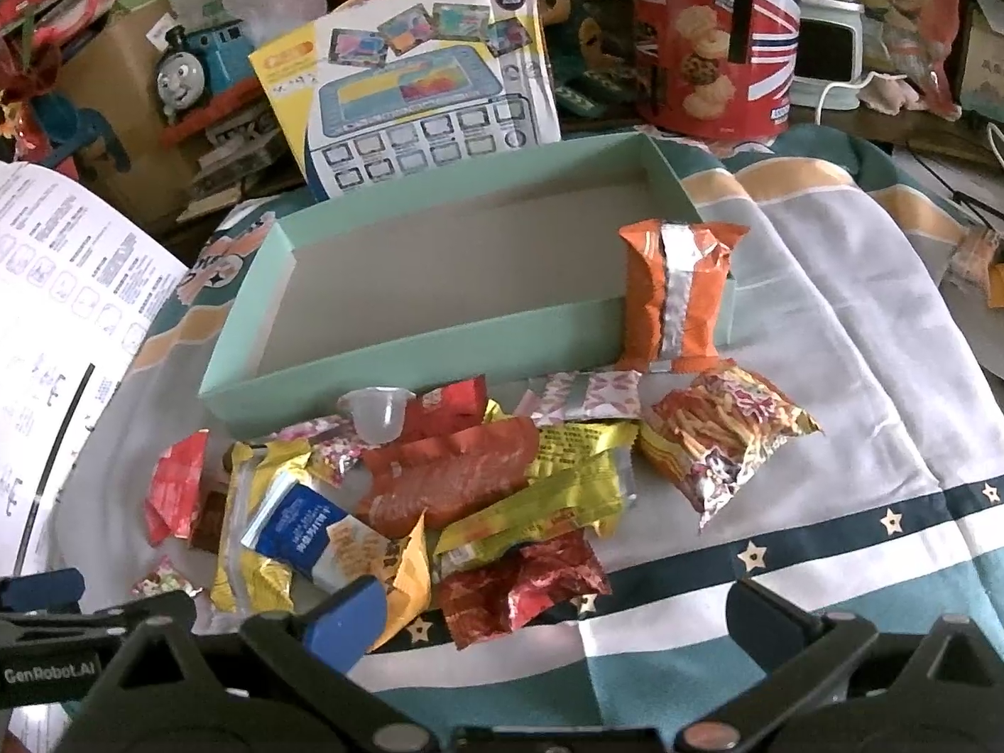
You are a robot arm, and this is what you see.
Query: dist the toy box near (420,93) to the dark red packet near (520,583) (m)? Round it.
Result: ~0.51 meters
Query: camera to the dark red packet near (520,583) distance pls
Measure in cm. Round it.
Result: ~24 centimeters
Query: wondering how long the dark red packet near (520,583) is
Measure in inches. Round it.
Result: ~3 inches
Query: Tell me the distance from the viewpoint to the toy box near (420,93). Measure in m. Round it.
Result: ~0.45 meters
